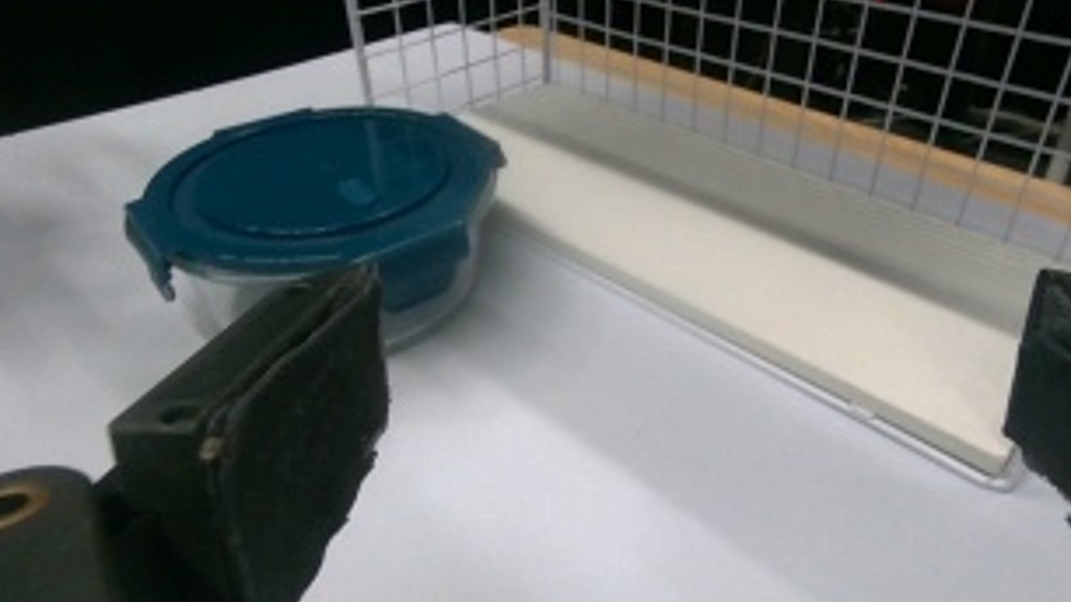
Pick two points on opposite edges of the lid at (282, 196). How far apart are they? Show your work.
Real size: about 14.6 cm
Endpoints: (129, 217), (493, 169)
Size in pixels = sqrt((493 - 129)^2 + (217 - 169)^2) = 367 px
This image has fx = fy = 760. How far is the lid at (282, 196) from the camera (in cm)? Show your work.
Distance = focal length * real size / size in pixels = 760 * 14.6 / 367 = 30.2 cm
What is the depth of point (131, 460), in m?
0.061
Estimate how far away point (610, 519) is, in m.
0.267
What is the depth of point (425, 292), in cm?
31.0
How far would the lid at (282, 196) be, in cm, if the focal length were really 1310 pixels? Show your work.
Distance = focal length * real size / size in pixels = 1310 * 14.6 / 367 = 52.1 cm
